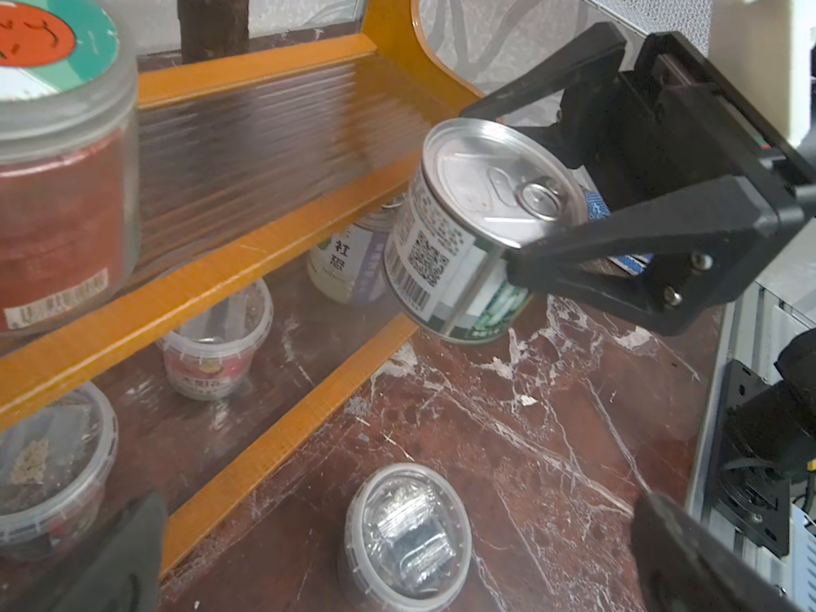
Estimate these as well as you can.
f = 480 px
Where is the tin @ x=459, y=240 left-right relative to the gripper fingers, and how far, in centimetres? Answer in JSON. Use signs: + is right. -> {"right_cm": 2.5}
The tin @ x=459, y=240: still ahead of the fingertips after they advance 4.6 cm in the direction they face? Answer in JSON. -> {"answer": true}
